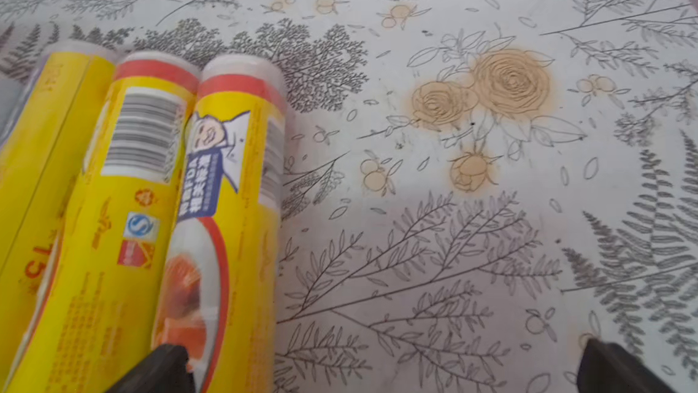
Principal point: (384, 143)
the fingertips are the origin. camera axes are x right, y up, z forward. where is the yellow plastic wrap roll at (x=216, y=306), in cm? [-5.4, 0.0, 3.7]
